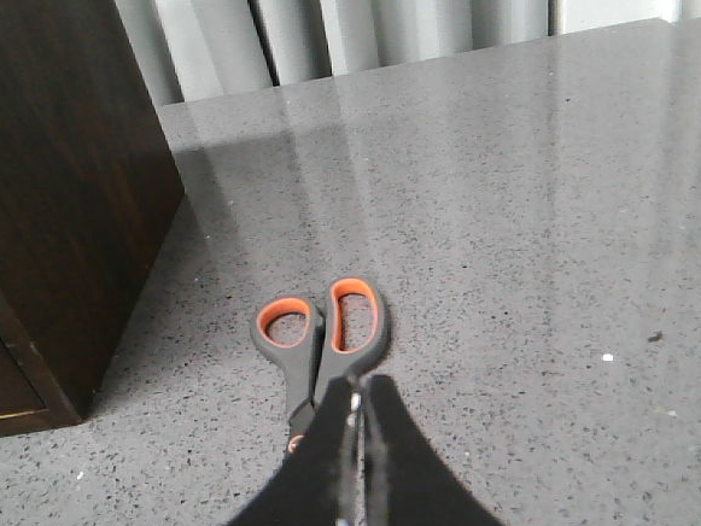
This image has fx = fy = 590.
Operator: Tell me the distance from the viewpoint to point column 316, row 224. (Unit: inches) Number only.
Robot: 17.0
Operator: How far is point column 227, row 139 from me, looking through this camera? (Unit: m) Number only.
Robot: 0.606
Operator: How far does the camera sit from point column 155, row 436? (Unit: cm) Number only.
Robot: 29.2
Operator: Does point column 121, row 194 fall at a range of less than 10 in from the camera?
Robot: nope
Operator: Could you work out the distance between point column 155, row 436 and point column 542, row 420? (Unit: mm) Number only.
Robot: 182
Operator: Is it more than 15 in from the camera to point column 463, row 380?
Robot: nope
